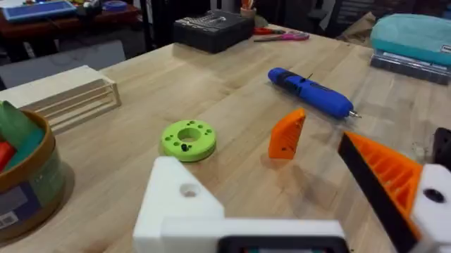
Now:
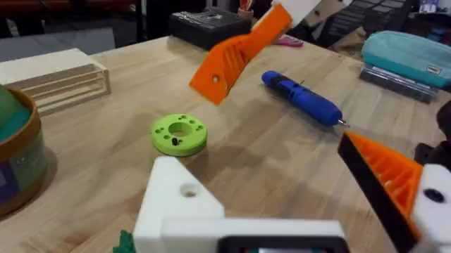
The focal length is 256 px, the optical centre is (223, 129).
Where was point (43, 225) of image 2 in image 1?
[65, 238]
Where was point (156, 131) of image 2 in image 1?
[166, 139]
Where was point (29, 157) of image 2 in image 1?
[47, 175]
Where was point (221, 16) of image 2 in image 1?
[224, 18]
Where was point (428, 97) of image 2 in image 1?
[445, 78]
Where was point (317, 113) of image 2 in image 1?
[327, 106]
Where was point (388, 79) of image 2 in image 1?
[401, 64]
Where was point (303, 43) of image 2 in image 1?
[309, 36]
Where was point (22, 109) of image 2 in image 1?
[36, 129]
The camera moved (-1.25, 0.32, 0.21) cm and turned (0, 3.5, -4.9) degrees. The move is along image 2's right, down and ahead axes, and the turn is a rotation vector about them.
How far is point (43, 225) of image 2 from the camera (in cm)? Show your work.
Same point in image 1: (65, 238)
Lens distortion: small
Corrected for the turn = (65, 238) rotated by (0, -3.5, 4.9) degrees = (33, 227)
Parallax in x = 33 − 43 = -10 px
Pixels from centre = 33 − 223 = -190 px
Depth = (focal length × move right − pixels from centre × move ahead) / parallax = (256 × (-1.25) − (-190) × 0.21) / (-10) = (-320 − (-39.9)) / (-10) = -280.1 / (-10) = 28.0 cm
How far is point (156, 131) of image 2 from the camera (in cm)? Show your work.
Same point in image 1: (166, 139)
Lens distortion: small
Corrected for the turn = (166, 139) rotated by (0, -3.5, 4.9) degrees = (149, 133)
Parallax in x = 149 − 156 = -7 px, too small to triangulate
Depth ≈ 40.2 cm
